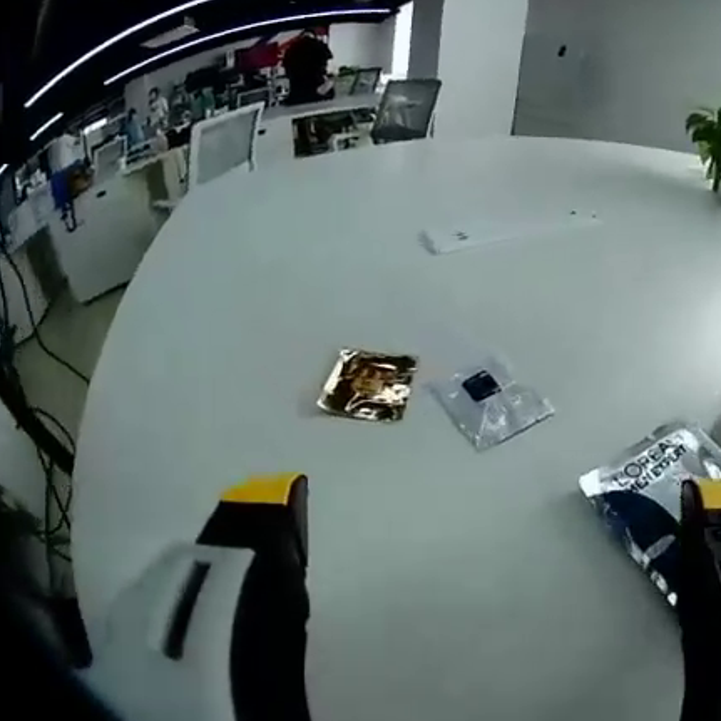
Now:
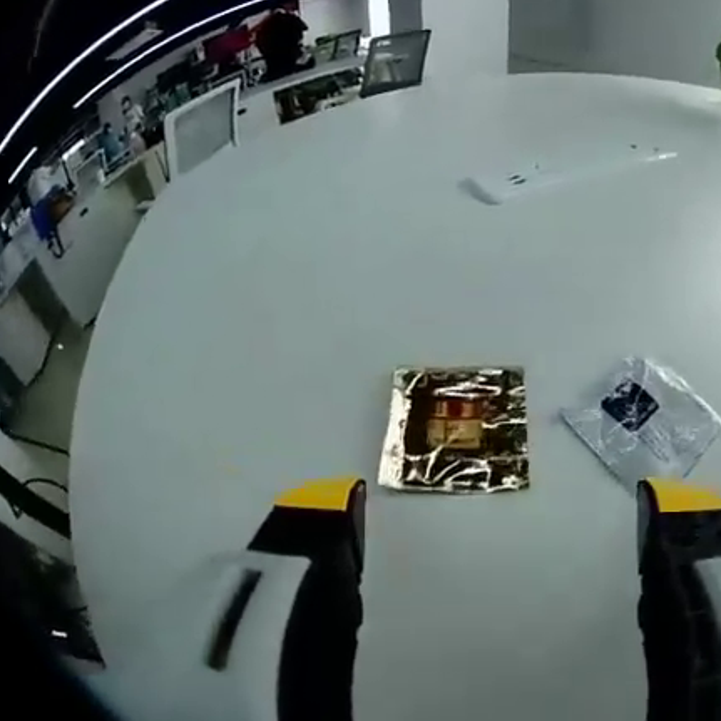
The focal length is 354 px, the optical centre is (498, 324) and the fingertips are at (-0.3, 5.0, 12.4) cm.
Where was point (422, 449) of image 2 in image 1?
[347, 393]
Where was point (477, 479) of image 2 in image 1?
[369, 412]
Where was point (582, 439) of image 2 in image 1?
[443, 402]
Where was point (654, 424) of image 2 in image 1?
[495, 400]
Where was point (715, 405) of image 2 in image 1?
[555, 400]
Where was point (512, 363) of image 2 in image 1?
[413, 354]
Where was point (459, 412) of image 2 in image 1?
[373, 375]
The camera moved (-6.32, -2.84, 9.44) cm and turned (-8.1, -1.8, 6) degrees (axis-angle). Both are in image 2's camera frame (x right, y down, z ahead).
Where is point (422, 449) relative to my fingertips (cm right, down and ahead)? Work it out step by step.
In image 1: (347, 393)
Lens distortion: small
With the camera's turn undone = (347, 393) rotated by (8.1, 1.8, -6) degrees = (368, 356)
Parallax in y = 356 - 449 = -93 px
Pixels from centre = 356 - 324 = 32 px
Depth = (focal length * move down - pixels from centre * move ahead) / parallax = (354 * (-2.84) - 32 * 9.44) / (-93) = (-1005.36 - 302.08) / (-93) = -1307.44 / (-93) = 14.1 cm
Right of the camera ≈ -3.2 cm
Down from the camera ≈ 5.3 cm
From the fingertips = (right, down, depth) - fingertips = (-3.2, 5.3, 14.1) - (-0.3, 5.0, 12.4) = (-2.9, 0.3, 1.7) cm
Is that point where the fingertips would close? no
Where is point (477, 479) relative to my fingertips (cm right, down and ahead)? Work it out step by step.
In image 1: (369, 412)
Lens distortion: small
With the camera's turn undone = (369, 412) rotated by (8.1, 1.8, -6) degrees = (392, 372)
Parallax in y = 372 - 479 = -107 px
Pixels from centre = 372 - 324 = 48 px
Depth = (focal length * move down - pixels from centre * move ahead) / parallax = (354 * (-2.84) - 48 * 9.44) / (-107) = (-1005.36 - 453.12) / (-107) = -1458.48 / (-107) = 13.6 cm
Right of the camera ≈ -0.9 cm
Down from the camera ≈ 6.4 cm
From the fingertips = (right, down, depth) - fingertips = (-0.9, 6.4, 13.6) - (-0.3, 5.0, 12.4) = (-0.6, 1.4, 1.2) cm
Is that point where the fingertips would close? maybe
